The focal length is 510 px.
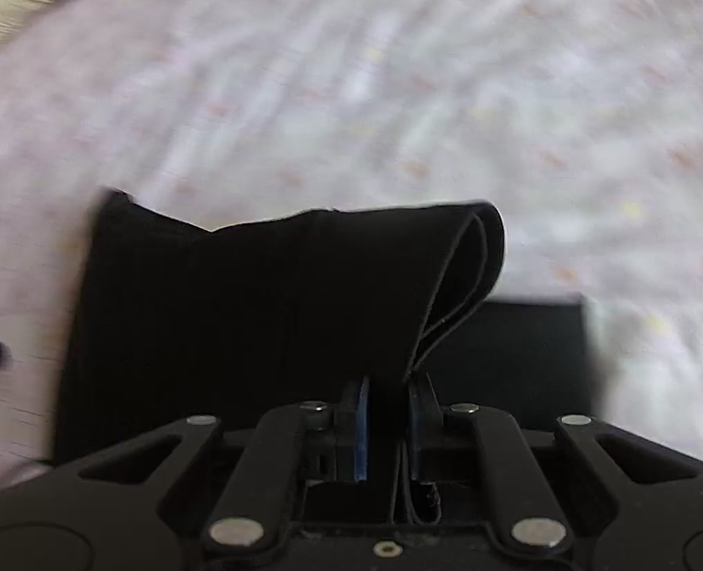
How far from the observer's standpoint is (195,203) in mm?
359

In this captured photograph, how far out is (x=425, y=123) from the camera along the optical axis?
1.087ft

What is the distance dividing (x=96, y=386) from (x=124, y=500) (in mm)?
264

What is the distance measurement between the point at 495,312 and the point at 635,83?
0.646 feet

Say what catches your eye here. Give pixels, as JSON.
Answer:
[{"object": "pants", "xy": [251, 318]}]

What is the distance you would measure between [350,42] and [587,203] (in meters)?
0.237

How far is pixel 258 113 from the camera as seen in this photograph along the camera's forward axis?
0.383m

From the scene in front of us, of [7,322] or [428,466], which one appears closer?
[428,466]

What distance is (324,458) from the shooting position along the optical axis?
0.325 feet

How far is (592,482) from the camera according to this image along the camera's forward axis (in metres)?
0.068

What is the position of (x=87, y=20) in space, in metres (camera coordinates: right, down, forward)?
(-0.391, -0.375, 0.606)

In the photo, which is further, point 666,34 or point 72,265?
point 72,265

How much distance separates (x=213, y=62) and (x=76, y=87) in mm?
211

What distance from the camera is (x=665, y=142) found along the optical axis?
27.2cm

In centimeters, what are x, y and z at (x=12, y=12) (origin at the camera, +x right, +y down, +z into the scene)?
(-62.4, -47.9, 68.6)

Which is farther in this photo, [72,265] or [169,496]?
[72,265]

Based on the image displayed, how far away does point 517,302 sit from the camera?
25.8 centimetres

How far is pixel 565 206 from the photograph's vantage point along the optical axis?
27.7 centimetres
